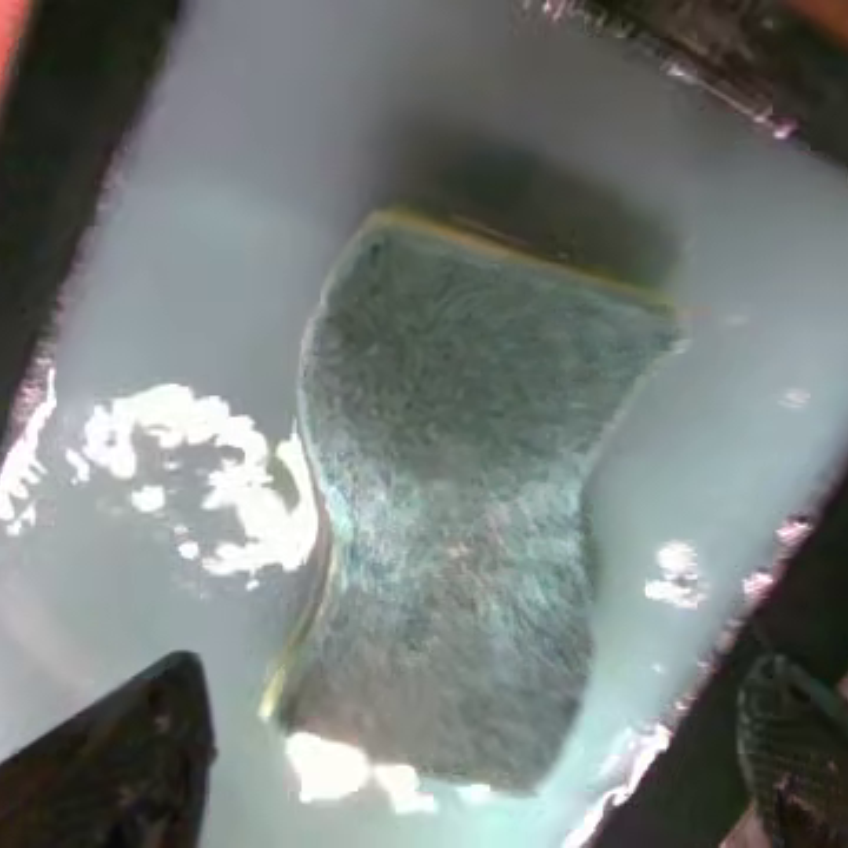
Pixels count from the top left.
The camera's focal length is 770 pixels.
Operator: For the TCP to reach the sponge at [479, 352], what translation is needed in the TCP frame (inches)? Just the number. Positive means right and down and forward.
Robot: +0.1, -0.8, +2.6
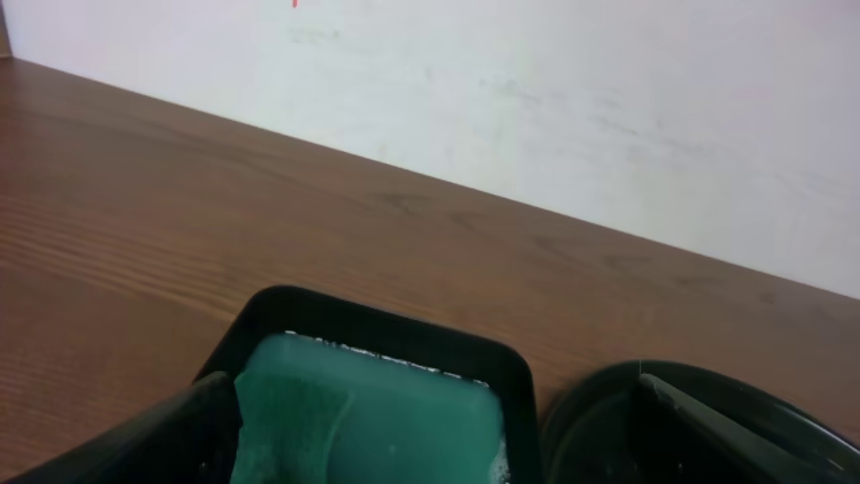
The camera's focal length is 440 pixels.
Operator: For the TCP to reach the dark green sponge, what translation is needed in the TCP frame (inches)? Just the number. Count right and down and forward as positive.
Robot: -3.2, +5.1, +4.6
